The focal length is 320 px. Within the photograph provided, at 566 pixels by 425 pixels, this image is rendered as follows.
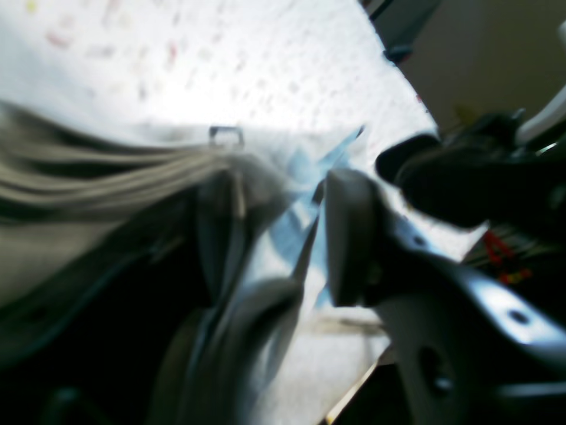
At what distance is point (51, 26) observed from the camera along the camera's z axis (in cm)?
19.7

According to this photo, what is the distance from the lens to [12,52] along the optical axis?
17.4cm

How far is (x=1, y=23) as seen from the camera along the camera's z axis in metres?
0.176

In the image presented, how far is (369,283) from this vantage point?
0.085m
